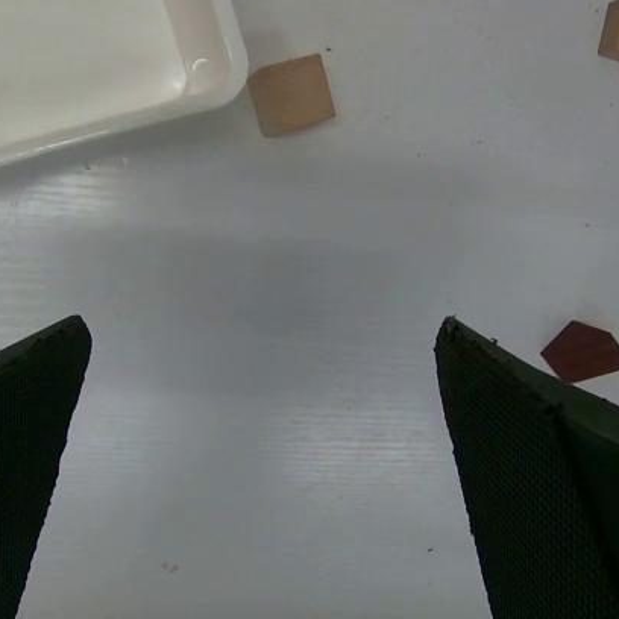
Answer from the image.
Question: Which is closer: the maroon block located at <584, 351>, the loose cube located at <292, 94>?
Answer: the loose cube

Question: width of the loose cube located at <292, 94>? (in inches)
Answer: about 1.4 inches

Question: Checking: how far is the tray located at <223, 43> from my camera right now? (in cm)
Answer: about 19.8 centimetres

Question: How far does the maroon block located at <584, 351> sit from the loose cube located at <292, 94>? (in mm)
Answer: about 226 millimetres

